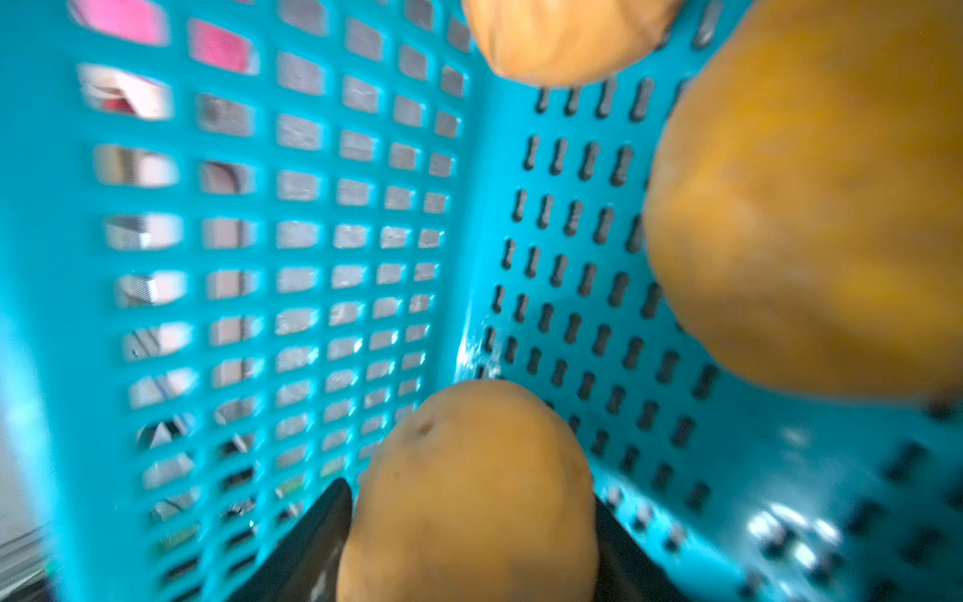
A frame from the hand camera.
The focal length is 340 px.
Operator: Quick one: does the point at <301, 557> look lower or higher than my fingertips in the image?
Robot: lower
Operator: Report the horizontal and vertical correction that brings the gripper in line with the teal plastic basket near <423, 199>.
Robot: left by 1.4 cm / up by 6.7 cm
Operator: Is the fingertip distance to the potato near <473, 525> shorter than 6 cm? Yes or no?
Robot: yes
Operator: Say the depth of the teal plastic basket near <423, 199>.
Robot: about 10.5 cm
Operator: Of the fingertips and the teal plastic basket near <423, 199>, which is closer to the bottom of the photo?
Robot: the fingertips
